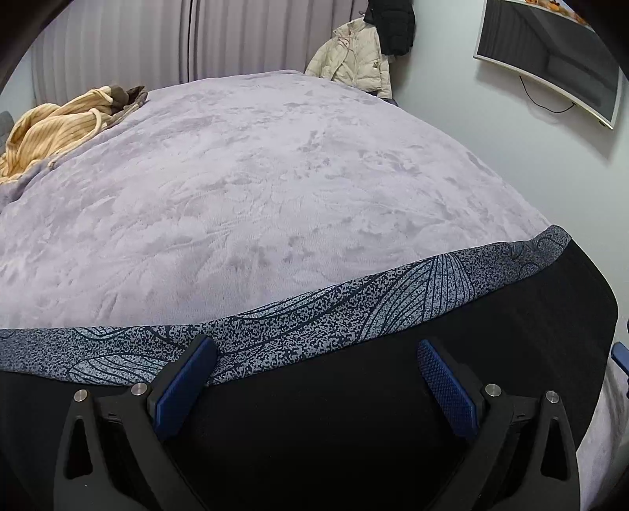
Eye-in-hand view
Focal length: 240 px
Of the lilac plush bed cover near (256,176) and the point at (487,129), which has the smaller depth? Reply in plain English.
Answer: The lilac plush bed cover near (256,176) is nearer.
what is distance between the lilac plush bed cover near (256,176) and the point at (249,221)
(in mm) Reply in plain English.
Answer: Roughly 61 mm in a straight line.
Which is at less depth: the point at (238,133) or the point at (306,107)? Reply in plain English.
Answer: I'd say the point at (238,133).
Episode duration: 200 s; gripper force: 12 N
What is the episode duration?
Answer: The episode duration is 200 s.
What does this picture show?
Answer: A gripper with blue pads reaches towards a bed with a pale plush cover and a dark patterned band, in a room with curtains, hanging jackets and a wall-mounted screen.
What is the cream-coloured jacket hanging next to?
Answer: A black jacket
